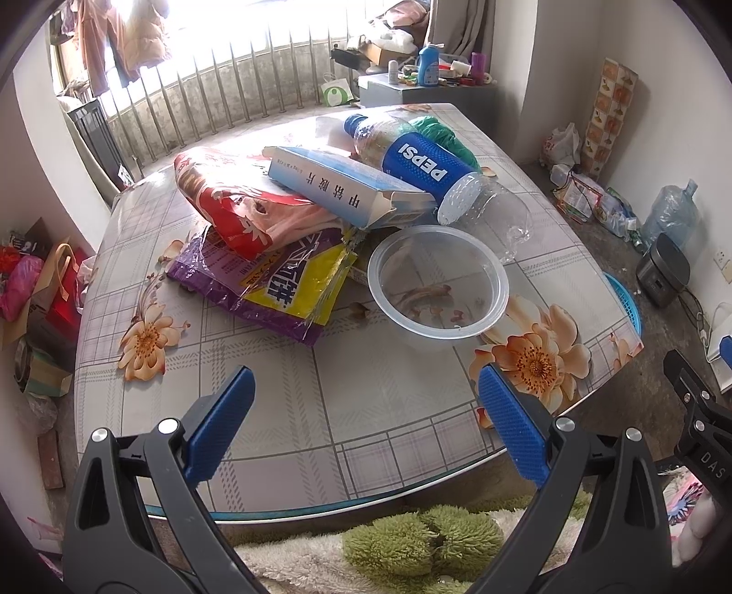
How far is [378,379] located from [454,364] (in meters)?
0.054

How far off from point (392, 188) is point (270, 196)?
8.9cm

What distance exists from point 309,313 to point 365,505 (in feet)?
0.430

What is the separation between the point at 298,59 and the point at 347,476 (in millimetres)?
2415

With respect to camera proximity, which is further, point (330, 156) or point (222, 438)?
point (330, 156)

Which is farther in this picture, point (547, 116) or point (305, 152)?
point (547, 116)

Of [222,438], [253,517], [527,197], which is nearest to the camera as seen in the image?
[222,438]

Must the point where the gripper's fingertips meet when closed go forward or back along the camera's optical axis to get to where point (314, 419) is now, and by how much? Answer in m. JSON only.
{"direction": "forward", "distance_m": 0.037}

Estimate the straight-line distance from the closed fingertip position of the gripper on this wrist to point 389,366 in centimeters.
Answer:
6.2

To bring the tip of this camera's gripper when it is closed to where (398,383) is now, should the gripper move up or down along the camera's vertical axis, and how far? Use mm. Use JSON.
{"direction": "down", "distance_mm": 28}

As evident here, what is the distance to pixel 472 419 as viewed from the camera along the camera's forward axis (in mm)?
161

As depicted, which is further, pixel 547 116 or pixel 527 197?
pixel 547 116

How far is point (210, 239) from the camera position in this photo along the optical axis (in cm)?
25.6

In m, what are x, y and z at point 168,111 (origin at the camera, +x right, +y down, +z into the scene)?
(-1.552, -1.388, 1.430)

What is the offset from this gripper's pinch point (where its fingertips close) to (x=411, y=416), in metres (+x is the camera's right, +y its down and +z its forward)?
(0.028, 0.046, 0.036)

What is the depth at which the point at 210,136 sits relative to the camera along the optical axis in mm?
1759

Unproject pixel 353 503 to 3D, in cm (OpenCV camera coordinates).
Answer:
(-0.9, 13.1, 13.6)

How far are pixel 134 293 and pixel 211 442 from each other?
0.281m

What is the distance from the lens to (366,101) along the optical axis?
42.32 inches

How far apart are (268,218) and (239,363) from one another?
0.112 metres

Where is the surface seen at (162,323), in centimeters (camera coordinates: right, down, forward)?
(-19.6, 3.2, 21.5)

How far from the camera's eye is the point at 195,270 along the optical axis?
227 millimetres

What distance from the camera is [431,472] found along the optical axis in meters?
0.145

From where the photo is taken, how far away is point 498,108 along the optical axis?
1.110 meters

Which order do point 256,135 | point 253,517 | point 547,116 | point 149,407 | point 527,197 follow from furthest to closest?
point 547,116 > point 256,135 > point 527,197 > point 149,407 > point 253,517

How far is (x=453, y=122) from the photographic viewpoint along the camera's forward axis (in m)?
0.444

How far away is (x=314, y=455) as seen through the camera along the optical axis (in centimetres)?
15.3
